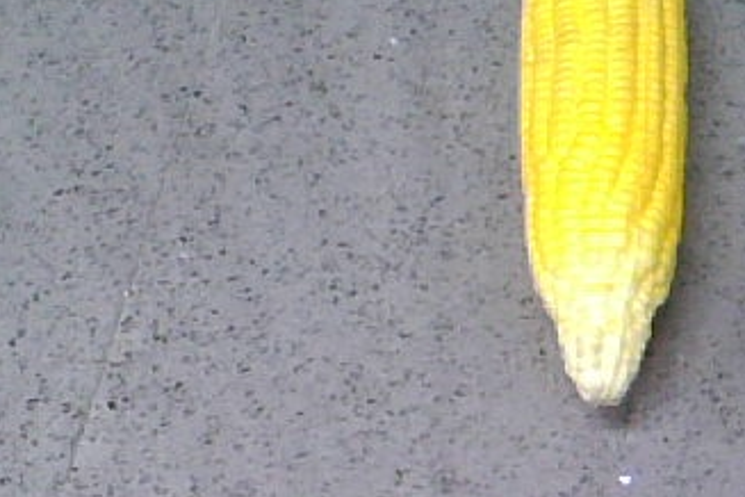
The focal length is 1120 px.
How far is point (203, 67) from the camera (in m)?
0.386
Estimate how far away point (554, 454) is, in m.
0.303
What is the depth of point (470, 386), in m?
0.315
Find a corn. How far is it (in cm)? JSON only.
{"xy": [607, 135], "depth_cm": 30.4}
